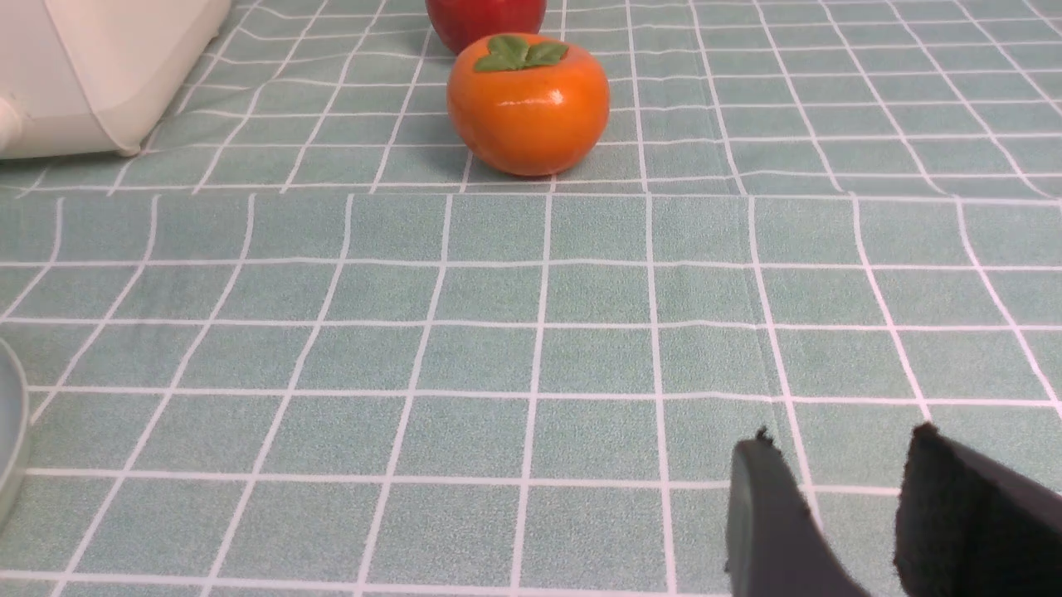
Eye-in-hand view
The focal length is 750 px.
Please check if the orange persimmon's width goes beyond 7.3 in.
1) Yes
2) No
2) No
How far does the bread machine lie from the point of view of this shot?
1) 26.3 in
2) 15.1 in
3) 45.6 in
2) 15.1 in
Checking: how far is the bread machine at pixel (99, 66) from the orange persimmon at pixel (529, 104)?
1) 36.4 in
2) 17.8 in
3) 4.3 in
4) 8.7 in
4) 8.7 in
